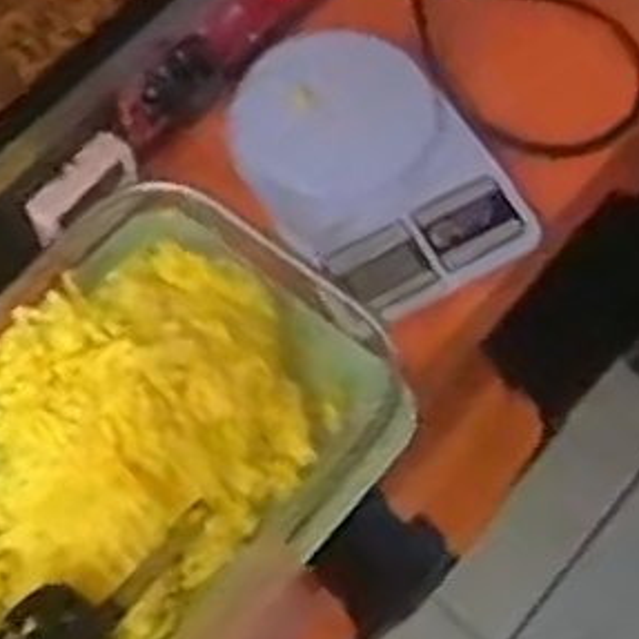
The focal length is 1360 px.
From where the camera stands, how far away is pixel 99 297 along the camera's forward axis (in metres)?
0.784

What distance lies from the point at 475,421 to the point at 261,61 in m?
0.779

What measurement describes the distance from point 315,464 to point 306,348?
6.7 centimetres

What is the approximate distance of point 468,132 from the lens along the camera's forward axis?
2.754 ft

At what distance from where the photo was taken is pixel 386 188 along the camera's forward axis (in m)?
0.821

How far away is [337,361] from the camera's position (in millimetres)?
781

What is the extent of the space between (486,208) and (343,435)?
0.167 meters

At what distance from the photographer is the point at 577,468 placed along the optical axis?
1.525 meters

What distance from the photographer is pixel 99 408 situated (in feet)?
2.358

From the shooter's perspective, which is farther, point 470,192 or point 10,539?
point 470,192

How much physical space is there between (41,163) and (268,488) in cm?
22.2

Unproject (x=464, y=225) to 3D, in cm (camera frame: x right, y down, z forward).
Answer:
(8.7, -5.7, 82.3)

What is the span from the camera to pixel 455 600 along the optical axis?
1596 mm

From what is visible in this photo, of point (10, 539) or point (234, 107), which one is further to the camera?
point (234, 107)

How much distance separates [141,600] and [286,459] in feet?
0.357

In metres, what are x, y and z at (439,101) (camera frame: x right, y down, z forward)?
(0.075, -0.136, 0.842)

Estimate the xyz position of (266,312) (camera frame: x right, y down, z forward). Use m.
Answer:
(-0.031, -0.004, 0.787)

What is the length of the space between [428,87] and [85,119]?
0.216m

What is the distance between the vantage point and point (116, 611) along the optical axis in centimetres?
71.4

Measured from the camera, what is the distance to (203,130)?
32.42 inches
